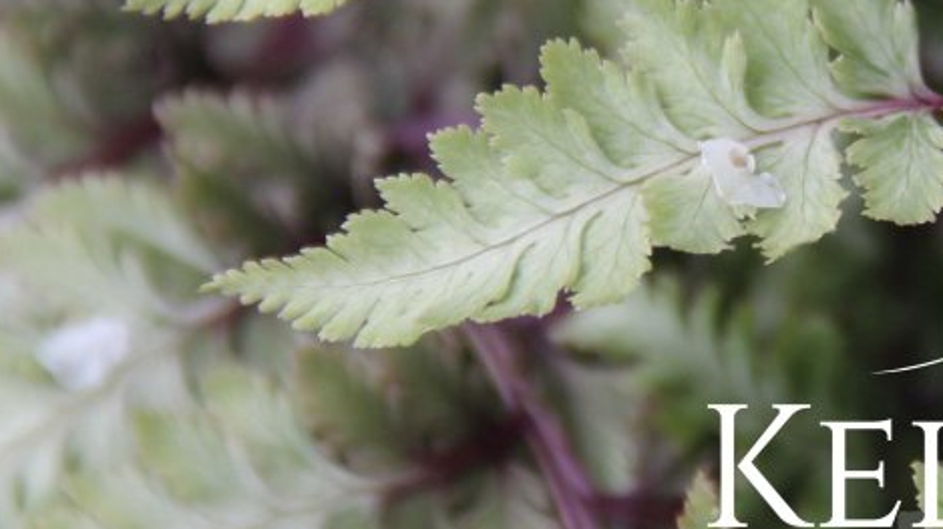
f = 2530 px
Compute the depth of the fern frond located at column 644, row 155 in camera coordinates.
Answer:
The distance between the lens and the fern frond located at column 644, row 155 is 243 mm.
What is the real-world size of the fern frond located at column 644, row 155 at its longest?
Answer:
The object referred to as the fern frond located at column 644, row 155 is roughly 68 mm long.
